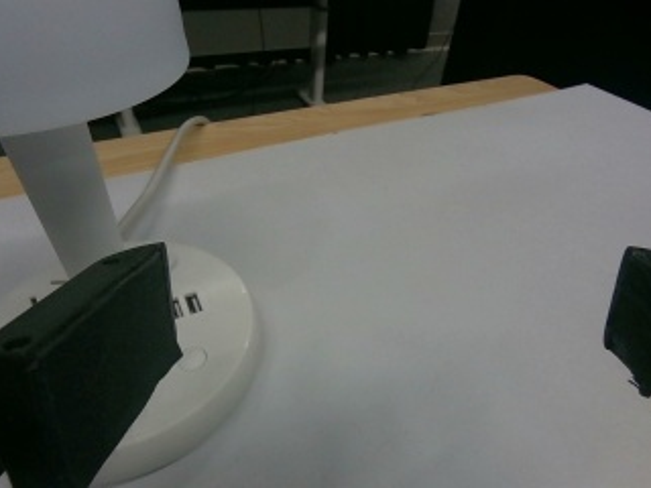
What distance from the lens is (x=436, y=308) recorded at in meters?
0.256

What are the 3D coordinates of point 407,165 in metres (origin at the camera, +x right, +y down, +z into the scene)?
(0.071, -0.067, 0.376)

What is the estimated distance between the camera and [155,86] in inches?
4.54

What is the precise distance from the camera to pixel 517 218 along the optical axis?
33.0 cm

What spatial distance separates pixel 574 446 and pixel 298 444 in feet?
0.417

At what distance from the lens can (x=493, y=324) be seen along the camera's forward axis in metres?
0.249

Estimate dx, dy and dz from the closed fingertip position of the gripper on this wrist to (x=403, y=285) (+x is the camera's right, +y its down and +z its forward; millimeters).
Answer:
(33, 18, 155)

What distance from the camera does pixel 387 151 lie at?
393mm

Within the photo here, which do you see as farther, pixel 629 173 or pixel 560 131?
pixel 560 131

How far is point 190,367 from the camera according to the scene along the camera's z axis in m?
0.184

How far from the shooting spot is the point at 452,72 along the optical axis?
1375 millimetres

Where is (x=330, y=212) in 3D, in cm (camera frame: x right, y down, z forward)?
(0.4, -2.3, 31.9)

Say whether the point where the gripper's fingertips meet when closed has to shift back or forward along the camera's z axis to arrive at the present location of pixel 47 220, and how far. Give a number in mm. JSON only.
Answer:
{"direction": "forward", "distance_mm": 37}

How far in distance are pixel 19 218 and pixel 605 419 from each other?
0.357m

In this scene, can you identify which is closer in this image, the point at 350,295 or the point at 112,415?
the point at 112,415

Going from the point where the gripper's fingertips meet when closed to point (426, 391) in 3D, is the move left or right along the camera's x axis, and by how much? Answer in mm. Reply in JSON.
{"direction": "right", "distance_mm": 34}

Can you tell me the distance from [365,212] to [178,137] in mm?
169

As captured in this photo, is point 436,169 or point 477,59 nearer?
point 436,169

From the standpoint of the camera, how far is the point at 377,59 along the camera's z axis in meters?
2.241

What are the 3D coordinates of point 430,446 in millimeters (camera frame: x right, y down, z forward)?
(47, 90, 193)

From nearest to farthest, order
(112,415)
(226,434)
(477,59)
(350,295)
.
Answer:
(112,415), (226,434), (350,295), (477,59)

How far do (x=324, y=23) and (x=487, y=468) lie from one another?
5.285 feet

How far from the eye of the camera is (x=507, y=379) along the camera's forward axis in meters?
0.222

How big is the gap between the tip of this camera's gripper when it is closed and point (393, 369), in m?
0.125

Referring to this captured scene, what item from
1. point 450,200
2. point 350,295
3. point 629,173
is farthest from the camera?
point 629,173

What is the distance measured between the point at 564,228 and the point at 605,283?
5.8 cm

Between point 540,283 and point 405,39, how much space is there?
217.9 centimetres
